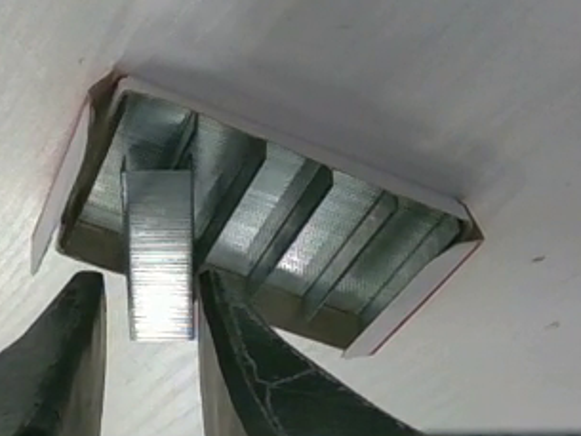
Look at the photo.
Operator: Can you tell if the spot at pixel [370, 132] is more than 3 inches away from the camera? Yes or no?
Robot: yes
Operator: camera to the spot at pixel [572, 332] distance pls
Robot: 7.2 inches
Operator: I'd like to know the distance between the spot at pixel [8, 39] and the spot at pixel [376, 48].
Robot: 2.4 inches
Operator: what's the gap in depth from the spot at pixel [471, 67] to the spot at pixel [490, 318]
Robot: 1.7 inches
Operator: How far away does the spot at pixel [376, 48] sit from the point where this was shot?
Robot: 5.3 inches
